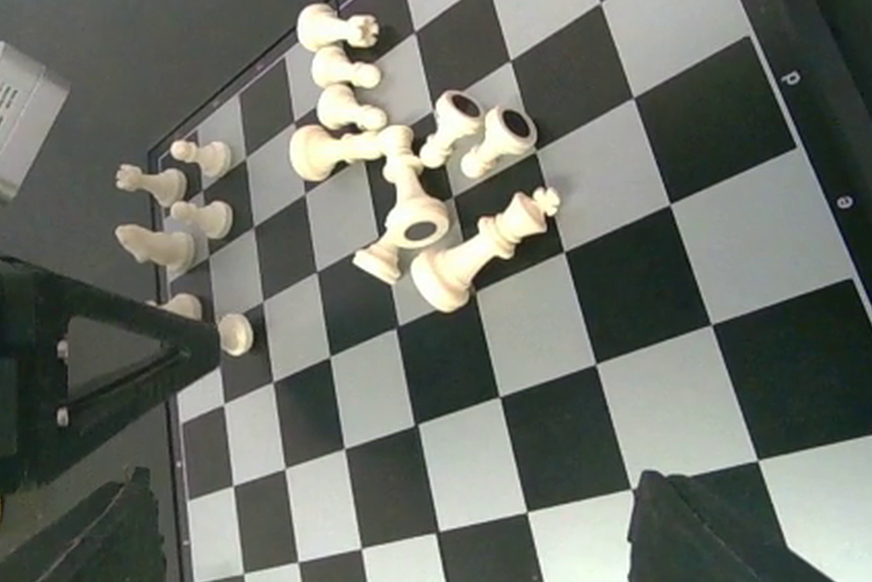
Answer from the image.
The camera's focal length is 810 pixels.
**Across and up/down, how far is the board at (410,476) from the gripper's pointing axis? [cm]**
right by 0.7 centimeters / down by 9.8 centimeters

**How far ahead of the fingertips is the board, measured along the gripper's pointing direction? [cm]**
11.7 centimeters

